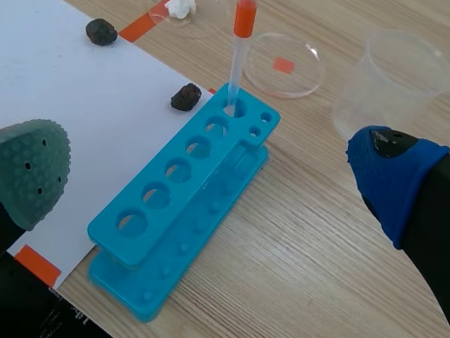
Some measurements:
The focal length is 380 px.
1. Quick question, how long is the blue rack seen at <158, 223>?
169 millimeters
